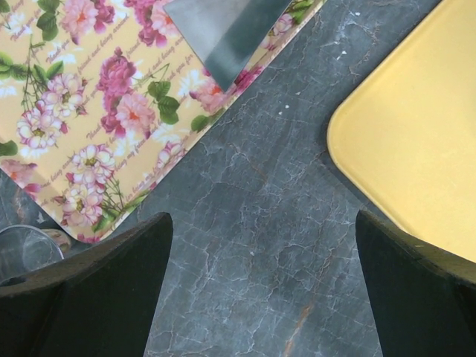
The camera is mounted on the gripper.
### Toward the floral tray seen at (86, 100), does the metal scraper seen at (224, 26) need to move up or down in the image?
down

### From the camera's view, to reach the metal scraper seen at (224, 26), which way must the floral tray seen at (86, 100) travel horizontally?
right

